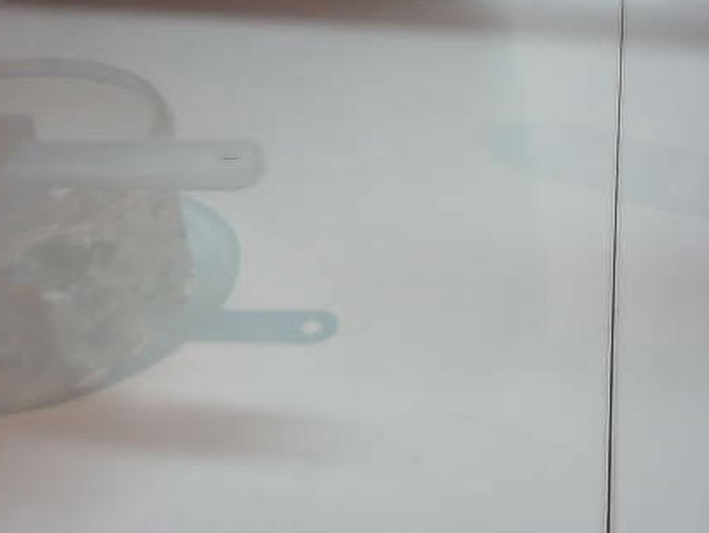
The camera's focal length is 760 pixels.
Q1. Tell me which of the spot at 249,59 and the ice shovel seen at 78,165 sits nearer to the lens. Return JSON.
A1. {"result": "ice shovel seen at 78,165"}

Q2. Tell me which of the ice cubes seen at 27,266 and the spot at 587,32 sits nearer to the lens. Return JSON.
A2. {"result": "ice cubes seen at 27,266"}

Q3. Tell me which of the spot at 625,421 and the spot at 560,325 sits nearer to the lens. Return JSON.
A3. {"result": "spot at 625,421"}

